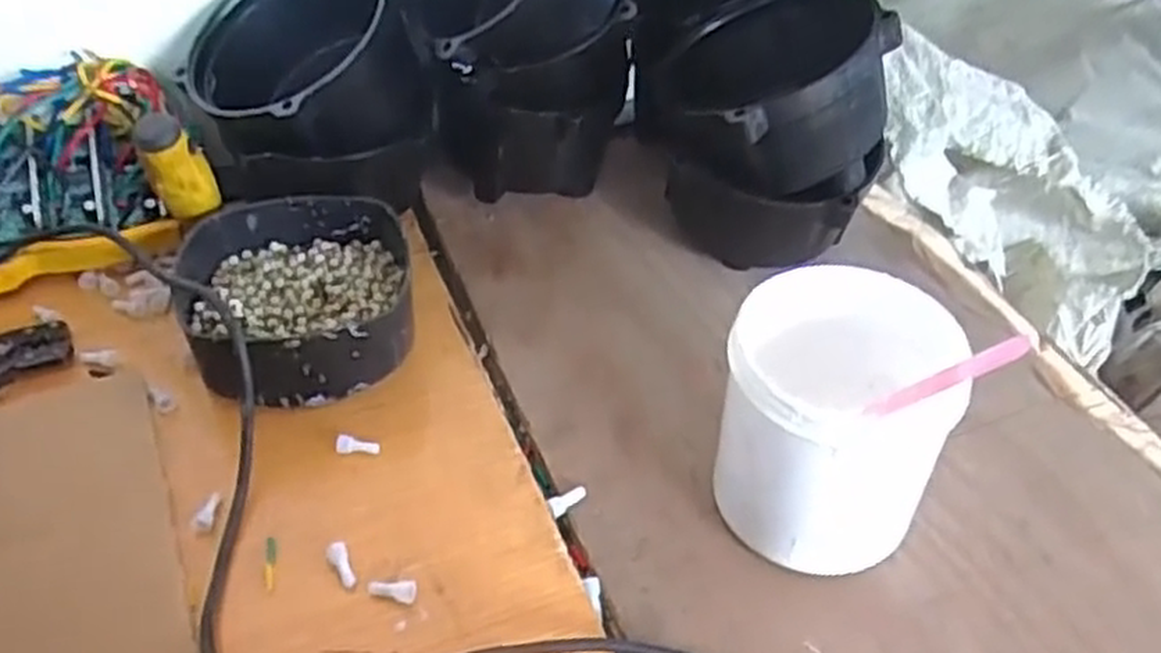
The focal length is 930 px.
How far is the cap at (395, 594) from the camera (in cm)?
40.3
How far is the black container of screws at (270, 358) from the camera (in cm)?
50.6
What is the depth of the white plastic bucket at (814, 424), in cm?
41.2
